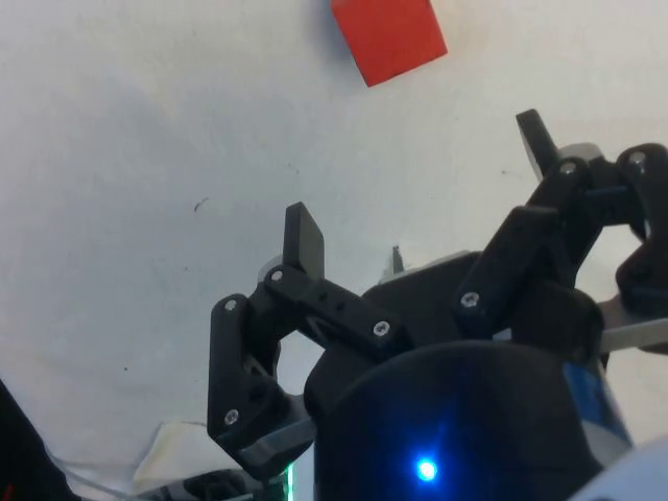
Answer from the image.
how far away is pixel x=484, y=199 from the camera in this shot
Pixel x=484, y=199 appears at a camera distance of 479 mm.
the depth at pixel x=518, y=162?
As far as I can tell, pixel x=518, y=162 is 457 mm from the camera.
Is distance camera to pixel x=514, y=70 smaller than 200 mm? (yes/no)
no
Say the depth of pixel x=487, y=233.
Looking through the camera, pixel x=487, y=233 is about 500 mm away.
Work out how far pixel x=394, y=198 is from the camera's viewpoint.
Pixel x=394, y=198 appears at a camera distance of 477 mm.
Tell me if pixel x=519, y=102 is beyond 1000 mm from the camera. (yes/no)
no
